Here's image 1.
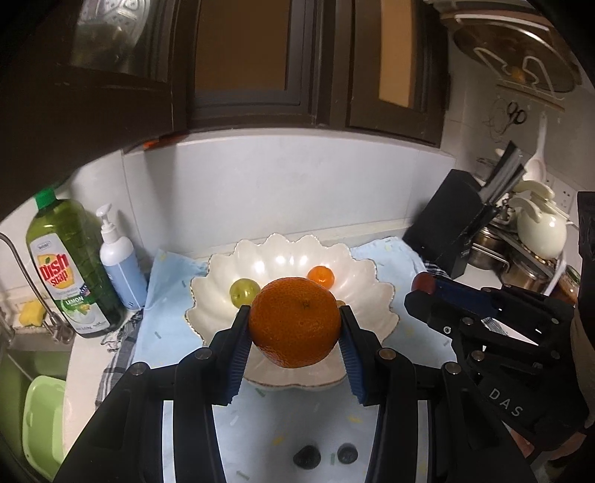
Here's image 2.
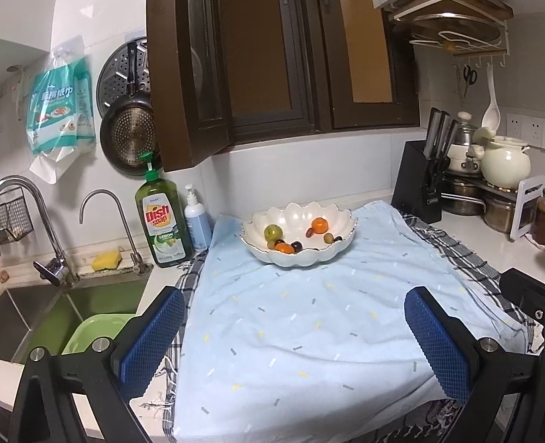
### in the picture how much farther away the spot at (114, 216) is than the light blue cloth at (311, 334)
I'd say 30.8 cm.

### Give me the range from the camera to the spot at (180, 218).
65.0 cm, roughly.

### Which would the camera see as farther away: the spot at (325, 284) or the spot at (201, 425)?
The spot at (325, 284) is farther.

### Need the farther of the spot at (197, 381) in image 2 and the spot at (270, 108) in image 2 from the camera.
The spot at (270, 108) in image 2 is the farther one.

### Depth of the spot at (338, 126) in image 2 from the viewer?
About 78.5 cm.

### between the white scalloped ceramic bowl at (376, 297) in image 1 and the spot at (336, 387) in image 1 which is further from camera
Farther: the white scalloped ceramic bowl at (376, 297) in image 1

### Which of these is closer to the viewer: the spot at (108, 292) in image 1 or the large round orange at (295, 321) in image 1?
The large round orange at (295, 321) in image 1 is the nearer one.

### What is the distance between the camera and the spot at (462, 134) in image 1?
It's 45.2 cm away.

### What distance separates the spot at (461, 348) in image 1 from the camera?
The camera is 8.0 cm from the spot at (461, 348) in image 1.

